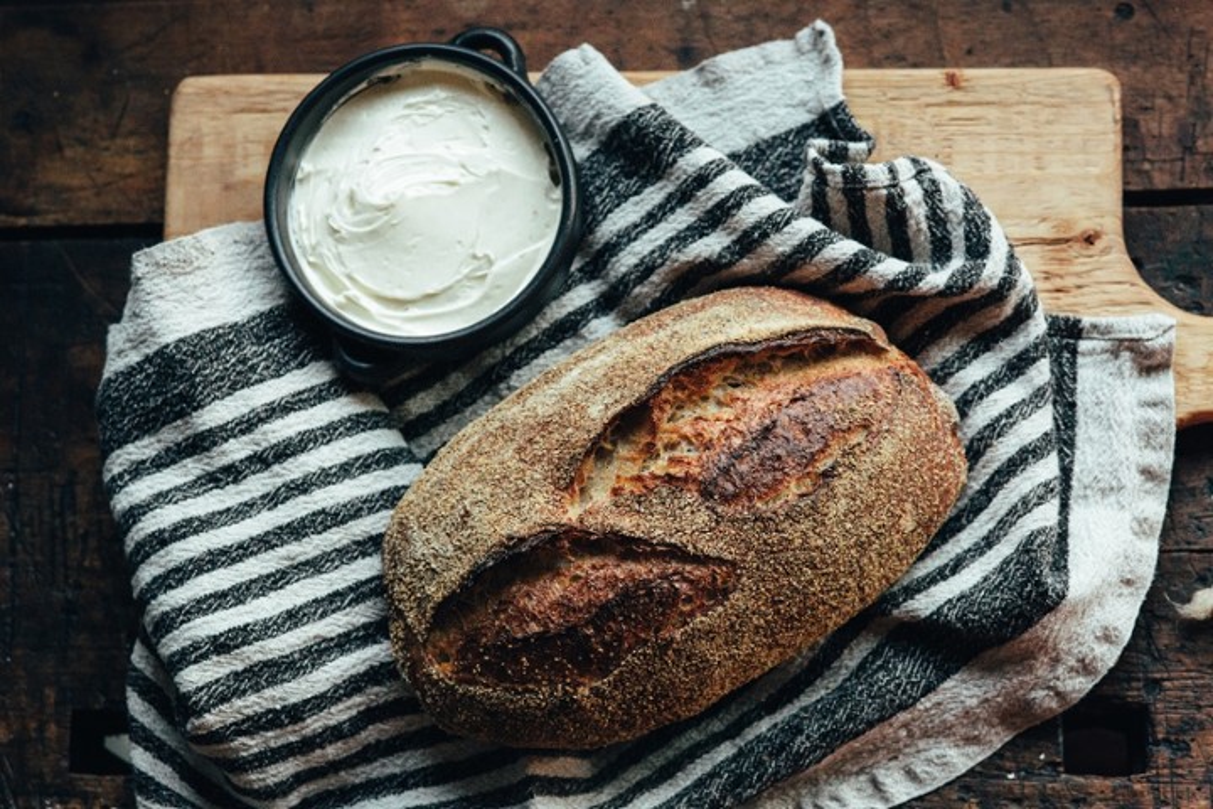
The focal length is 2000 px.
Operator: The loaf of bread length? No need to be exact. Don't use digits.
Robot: Nine inches
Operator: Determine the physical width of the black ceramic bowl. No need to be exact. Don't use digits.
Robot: Five inches
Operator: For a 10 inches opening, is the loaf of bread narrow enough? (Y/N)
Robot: Y
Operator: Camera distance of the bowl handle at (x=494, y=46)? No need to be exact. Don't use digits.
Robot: Thirty-three inches
